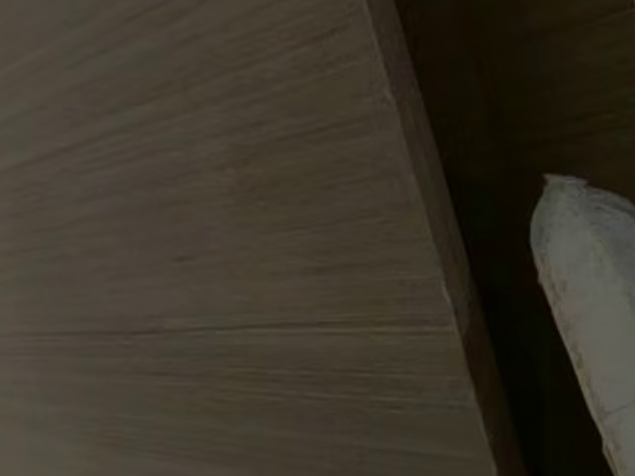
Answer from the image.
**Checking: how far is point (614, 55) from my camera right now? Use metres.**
Roughly 0.129 m

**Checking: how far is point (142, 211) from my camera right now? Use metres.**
Roughly 0.164 m

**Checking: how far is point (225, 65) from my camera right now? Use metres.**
Roughly 0.142 m

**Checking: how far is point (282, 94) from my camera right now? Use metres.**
Roughly 0.138 m

